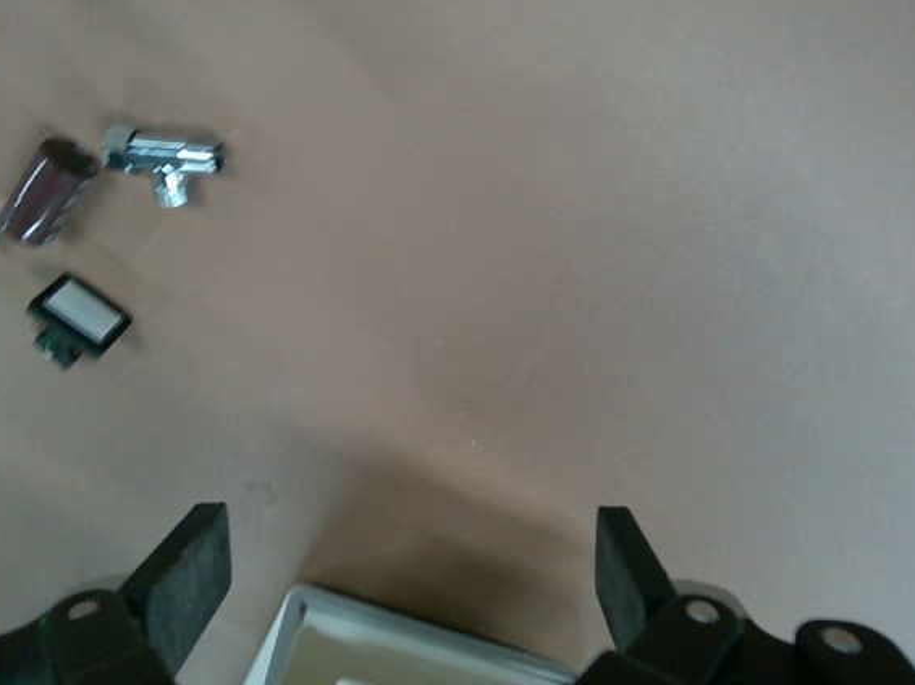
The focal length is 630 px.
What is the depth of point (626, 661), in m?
0.086
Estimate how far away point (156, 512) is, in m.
0.504
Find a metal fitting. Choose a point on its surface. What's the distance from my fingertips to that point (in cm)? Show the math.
Where the fingertips would meet: at (412, 540), depth ~ 16.4 cm
Metal fitting: at (175, 159), depth ~ 32.6 cm
Ahead = object depth - fingertip depth = 32.6 - 16.4 = 16.2 cm
Right of the fingertips ~ -13.4 cm
Down from the fingertips ~ -13.8 cm
Straight-line distance = sqrt(ahead**2 + right**2 + down**2) = sqrt(16.2**2 + (-13.4)**2 + (-13.8)**2) = 25.1 cm
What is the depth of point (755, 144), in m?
0.315
